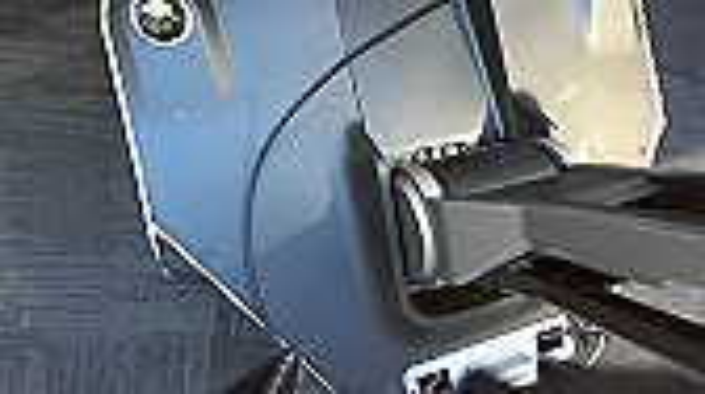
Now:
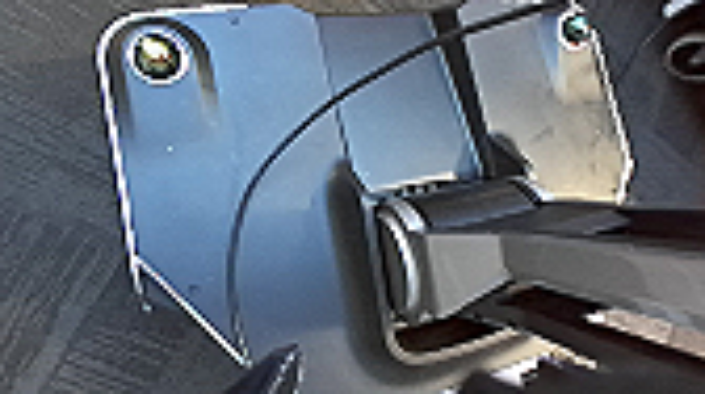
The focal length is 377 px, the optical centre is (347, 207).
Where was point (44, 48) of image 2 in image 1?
[37, 141]
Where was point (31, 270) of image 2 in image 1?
[125, 336]
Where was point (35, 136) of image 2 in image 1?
[72, 225]
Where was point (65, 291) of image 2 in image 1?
[159, 342]
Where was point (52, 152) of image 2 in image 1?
[93, 234]
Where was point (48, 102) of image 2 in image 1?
[67, 191]
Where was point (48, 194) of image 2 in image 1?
[108, 271]
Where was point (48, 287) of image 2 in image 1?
[145, 343]
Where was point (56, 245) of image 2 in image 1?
[135, 309]
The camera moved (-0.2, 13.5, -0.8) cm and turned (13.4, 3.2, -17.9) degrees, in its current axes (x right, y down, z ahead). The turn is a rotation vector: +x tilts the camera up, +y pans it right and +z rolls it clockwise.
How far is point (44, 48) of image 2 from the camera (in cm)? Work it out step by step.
Same point in image 1: (37, 141)
Lens distortion: small
With the camera's turn undone = (37, 141) rotated by (-13.4, -3.2, 17.9) degrees = (37, 132)
Shift in y = 132 - 48 = 84 px
Pixels from centre = 132 - 207 = -75 px
Depth = (focal length * move down - pixels from centre * move ahead) / shift = (377 * 13.5 - (-75) * (-0.8)) / 84 = (5089.5 - 60) / 84 = 5029.5 / 84 = 59.9 cm
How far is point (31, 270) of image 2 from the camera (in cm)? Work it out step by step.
Same point in image 1: (125, 336)
Lens distortion: small
With the camera's turn undone = (125, 336) rotated by (-13.4, -3.2, 17.9) degrees = (25, 358)
Shift in y = 358 - 270 = 88 px
Pixels from centre = 358 - 207 = 151 px
Depth = (focal length * move down - pixels from centre * move ahead) / shift = (377 * 13.5 - 151 * (-0.8)) / 88 = (5089.5 - (-120.8)) / 88 = 5210.3 / 88 = 59.2 cm
